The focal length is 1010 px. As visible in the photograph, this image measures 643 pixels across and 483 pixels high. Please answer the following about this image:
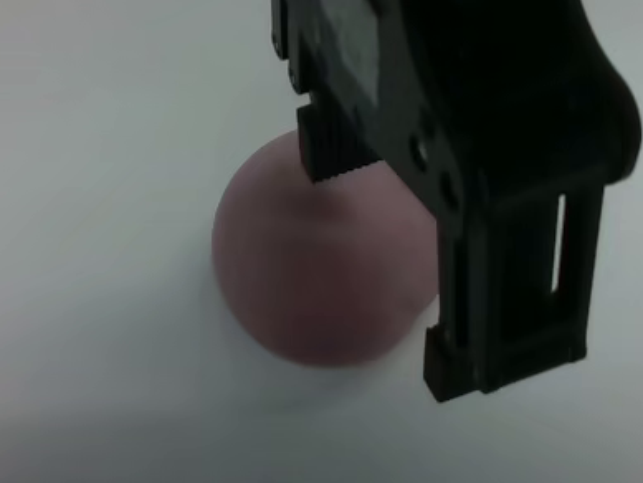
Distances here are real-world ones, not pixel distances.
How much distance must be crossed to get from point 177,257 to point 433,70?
20.1cm

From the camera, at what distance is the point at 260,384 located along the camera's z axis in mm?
310

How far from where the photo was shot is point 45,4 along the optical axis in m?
0.36

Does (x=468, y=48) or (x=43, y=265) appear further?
(x=43, y=265)

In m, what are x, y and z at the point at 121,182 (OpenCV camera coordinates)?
(-0.067, -0.020, 0.334)

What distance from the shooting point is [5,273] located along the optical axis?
0.33 metres

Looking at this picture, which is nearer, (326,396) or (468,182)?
(468,182)

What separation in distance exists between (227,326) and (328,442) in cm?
4.8

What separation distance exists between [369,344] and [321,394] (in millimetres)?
21

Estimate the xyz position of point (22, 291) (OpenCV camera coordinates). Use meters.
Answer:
(-0.098, 0.017, 0.328)

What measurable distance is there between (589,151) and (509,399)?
177mm

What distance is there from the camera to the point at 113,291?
12.73 inches

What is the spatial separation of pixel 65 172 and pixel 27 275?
3.7 cm

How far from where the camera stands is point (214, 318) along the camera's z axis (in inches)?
12.48

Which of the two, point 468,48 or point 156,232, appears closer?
point 468,48

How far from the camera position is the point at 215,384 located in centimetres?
31.1

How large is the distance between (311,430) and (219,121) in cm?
10.7

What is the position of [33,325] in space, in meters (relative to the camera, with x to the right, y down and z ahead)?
(-0.093, 0.027, 0.324)

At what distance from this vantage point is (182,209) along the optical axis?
32.9cm

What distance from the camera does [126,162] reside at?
0.34 m

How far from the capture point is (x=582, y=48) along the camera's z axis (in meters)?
0.14
